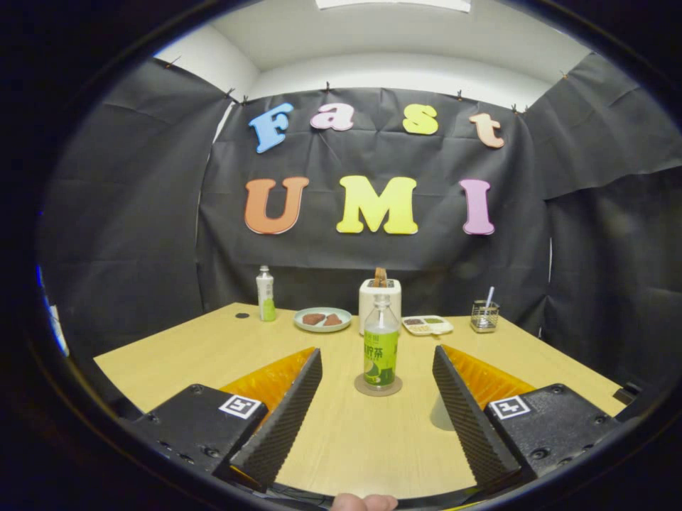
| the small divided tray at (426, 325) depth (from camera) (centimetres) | 65.5 |
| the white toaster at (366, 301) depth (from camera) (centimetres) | 64.3 |
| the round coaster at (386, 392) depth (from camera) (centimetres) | 33.5 |
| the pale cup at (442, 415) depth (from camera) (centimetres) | 22.4 |
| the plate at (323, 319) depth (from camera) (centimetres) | 77.9 |
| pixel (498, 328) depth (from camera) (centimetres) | 58.7 |
